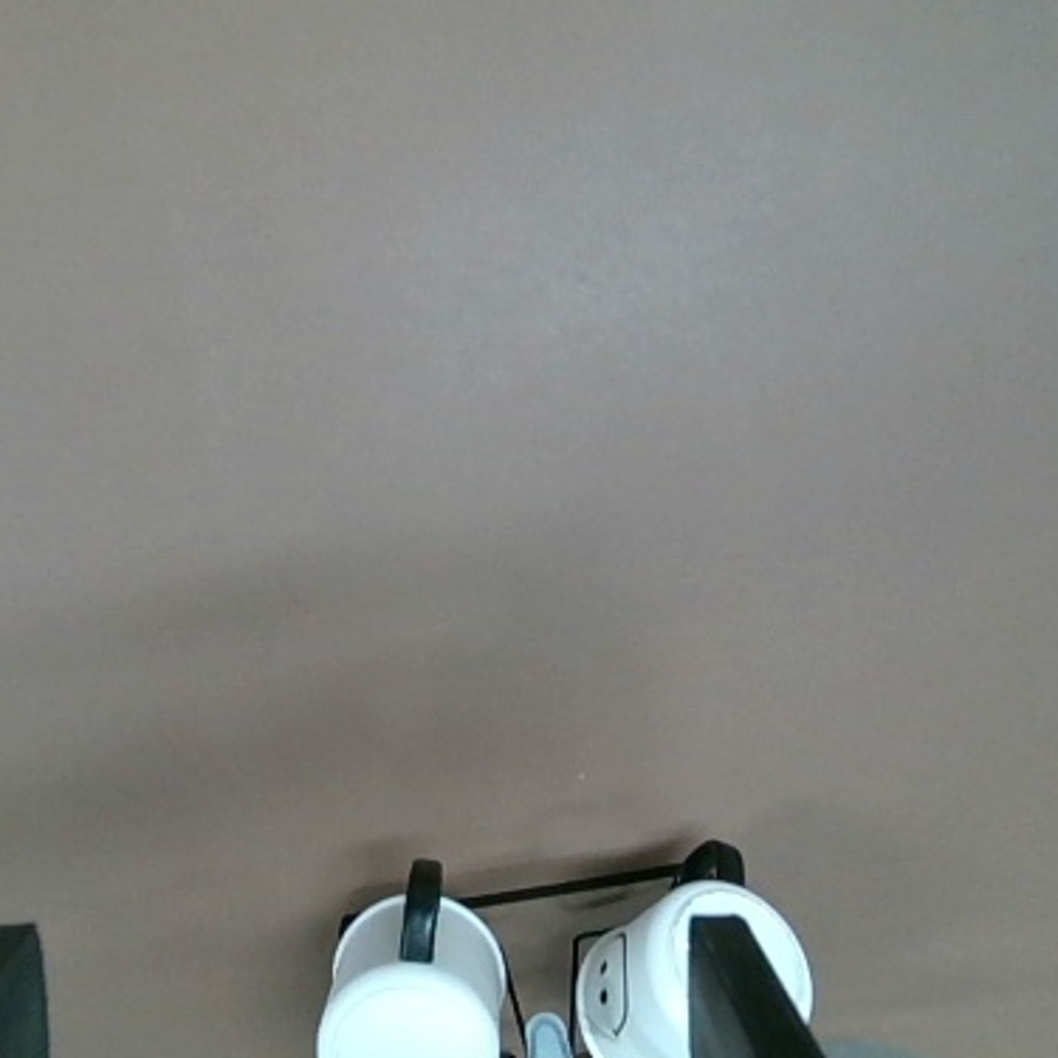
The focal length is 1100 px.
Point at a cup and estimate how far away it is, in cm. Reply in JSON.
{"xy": [407, 1042], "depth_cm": 51.6}
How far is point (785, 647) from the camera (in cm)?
63.0
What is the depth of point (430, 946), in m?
0.540
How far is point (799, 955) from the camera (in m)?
0.530
